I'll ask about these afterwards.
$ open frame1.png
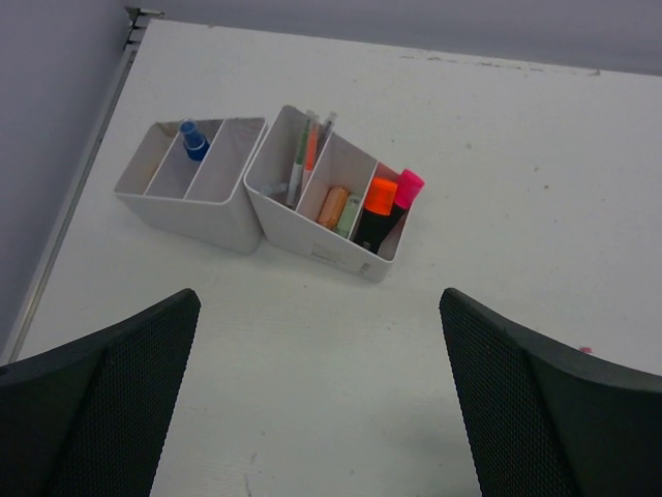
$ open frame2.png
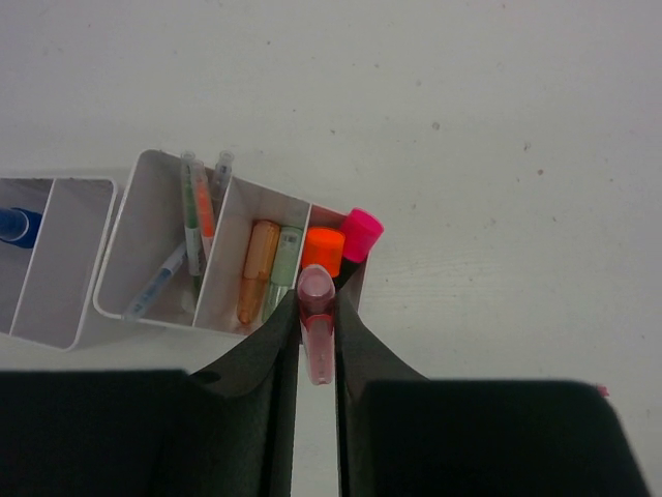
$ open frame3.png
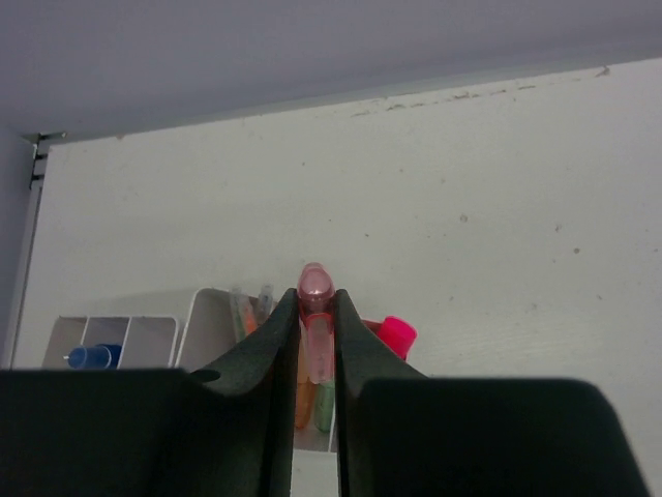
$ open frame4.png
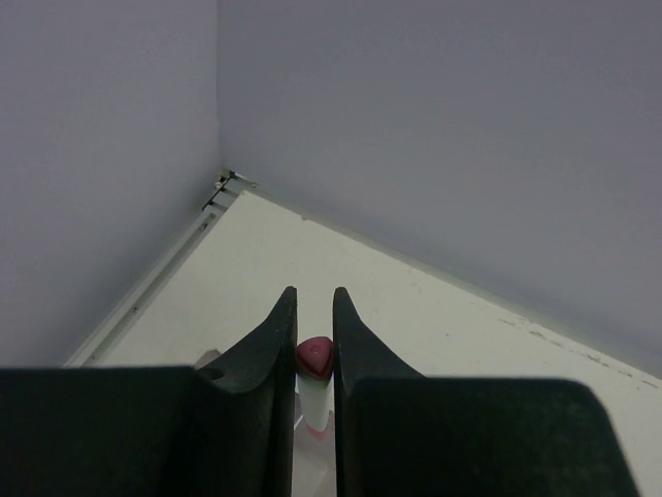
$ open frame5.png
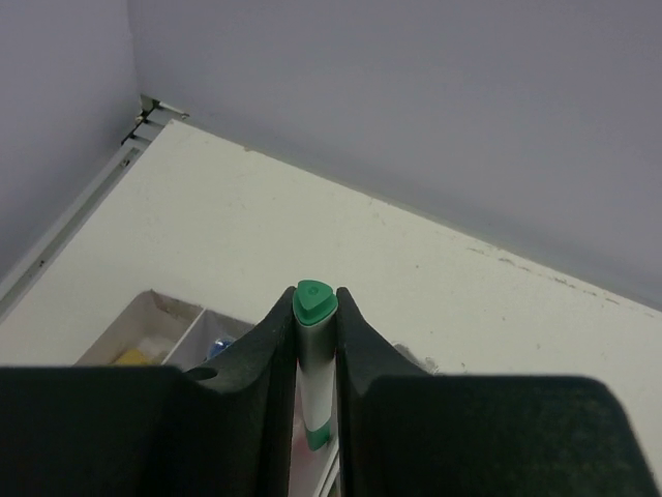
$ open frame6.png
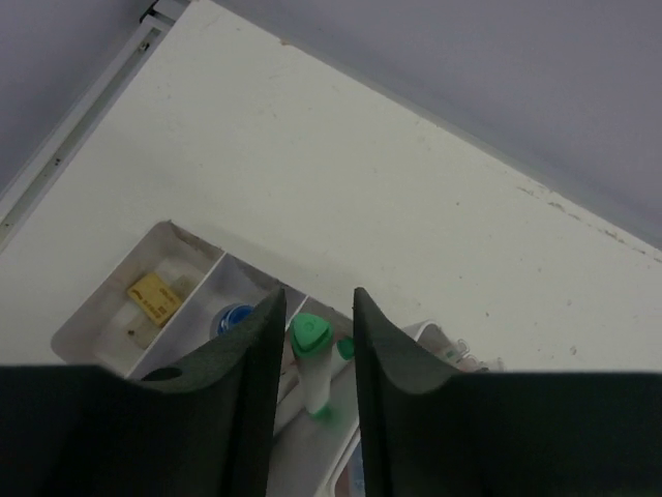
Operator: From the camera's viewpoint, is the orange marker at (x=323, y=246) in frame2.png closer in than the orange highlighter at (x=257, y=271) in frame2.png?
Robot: Yes.
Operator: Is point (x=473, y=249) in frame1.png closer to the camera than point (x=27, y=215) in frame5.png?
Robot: No.
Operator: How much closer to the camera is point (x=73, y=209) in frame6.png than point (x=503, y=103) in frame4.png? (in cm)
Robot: 6.8 centimetres.
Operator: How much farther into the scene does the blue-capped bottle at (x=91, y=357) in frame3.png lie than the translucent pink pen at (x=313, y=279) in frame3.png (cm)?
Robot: Around 13.0 centimetres.
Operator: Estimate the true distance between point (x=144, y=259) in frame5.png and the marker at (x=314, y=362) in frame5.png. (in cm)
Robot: Around 27.8 centimetres.
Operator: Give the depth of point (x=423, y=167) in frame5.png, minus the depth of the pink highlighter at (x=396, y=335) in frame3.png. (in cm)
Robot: 17.4 centimetres.
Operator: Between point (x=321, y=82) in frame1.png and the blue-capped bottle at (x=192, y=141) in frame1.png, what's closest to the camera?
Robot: The blue-capped bottle at (x=192, y=141) in frame1.png.
